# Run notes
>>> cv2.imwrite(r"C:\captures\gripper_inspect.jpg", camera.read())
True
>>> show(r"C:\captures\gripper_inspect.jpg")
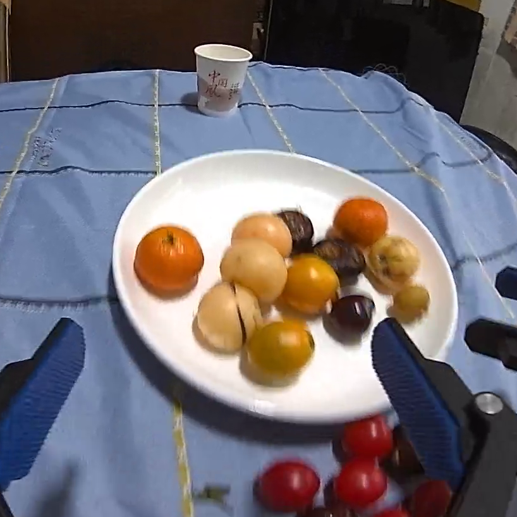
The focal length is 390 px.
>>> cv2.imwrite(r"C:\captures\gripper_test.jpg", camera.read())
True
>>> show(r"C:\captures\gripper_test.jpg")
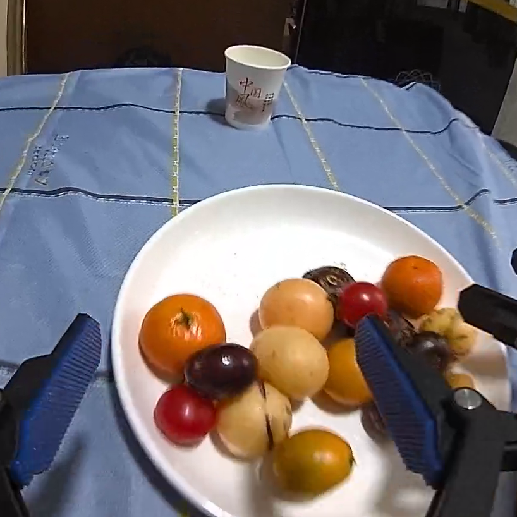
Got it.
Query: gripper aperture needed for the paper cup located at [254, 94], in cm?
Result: Approximately 6.2 centimetres.
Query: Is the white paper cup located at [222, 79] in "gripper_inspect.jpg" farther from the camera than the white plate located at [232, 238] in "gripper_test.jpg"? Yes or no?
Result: Yes.
